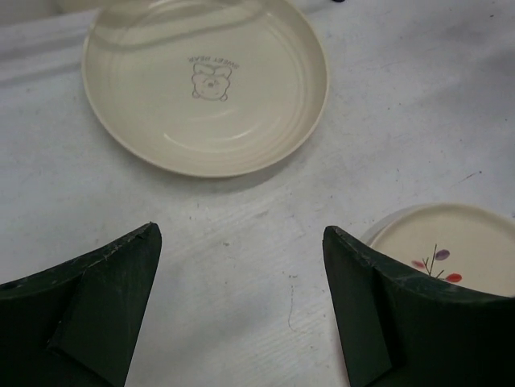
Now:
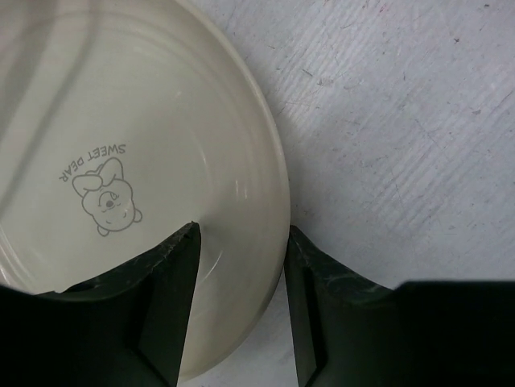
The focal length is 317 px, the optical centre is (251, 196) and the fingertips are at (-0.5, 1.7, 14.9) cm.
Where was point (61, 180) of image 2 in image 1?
[188, 59]
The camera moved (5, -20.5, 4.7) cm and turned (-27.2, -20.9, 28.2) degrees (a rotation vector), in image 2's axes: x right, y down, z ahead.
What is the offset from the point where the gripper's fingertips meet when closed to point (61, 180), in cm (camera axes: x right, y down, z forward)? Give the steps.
Same point in image 1: (188, 59)
Lens distortion: small
With the camera's turn undone = (188, 59) rotated by (27.2, 20.9, -28.2) degrees = (180, -125)
Parallax in y = -125 - 180 = -305 px
Pixels from centre = -125 - 196 = -321 px
Depth = (focal length · move down - pixels from centre · move ahead) / parallax = (317 · (-20.5) - (-321) · 4.7) / (-305) = (-6498.5 - (-1508.7)) / (-305) = -4989.8 / (-305) = 16.4 cm
Right of the camera = (x - centre x) · depth / focal length = (61 - 251) · 16.4 / 317 = -9.8 cm
Down from the camera = (y - centre y) · depth / focal length = (180 - 196) · 16.4 / 317 = -0.8 cm
From the fingertips = (right, down, depth) - fingertips = (-9.8, -0.8, 16.4) - (-0.5, 1.7, 14.9) = (-9.3, -2.5, 1.5) cm
Is that point where the fingertips would close? no
